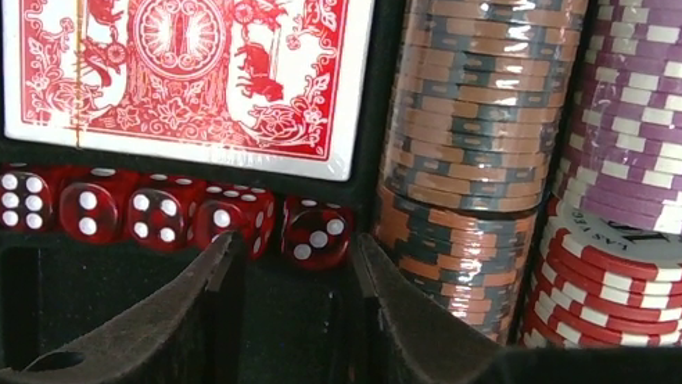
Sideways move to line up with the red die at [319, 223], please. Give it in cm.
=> Right: 0.5 cm
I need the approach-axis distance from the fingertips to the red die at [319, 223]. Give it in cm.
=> 0.8 cm
